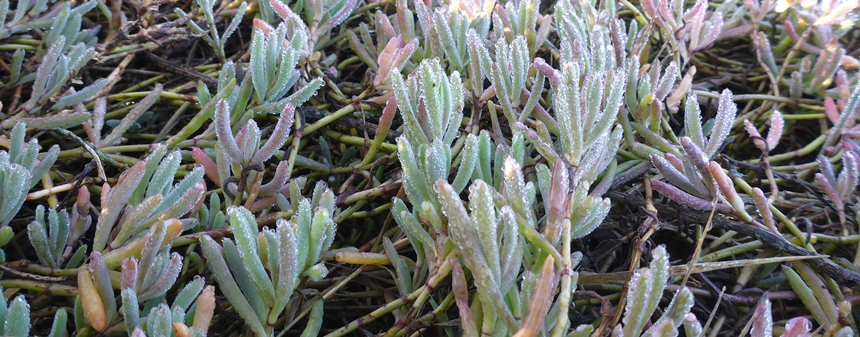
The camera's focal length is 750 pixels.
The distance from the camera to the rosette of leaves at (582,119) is 22.9cm.
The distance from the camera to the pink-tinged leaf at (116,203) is 22.2cm.
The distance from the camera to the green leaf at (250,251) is 20.3cm.
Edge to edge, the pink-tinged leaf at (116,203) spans 0.7cm.
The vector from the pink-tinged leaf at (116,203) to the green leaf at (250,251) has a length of 4.9cm.
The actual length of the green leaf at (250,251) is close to 2.9cm.
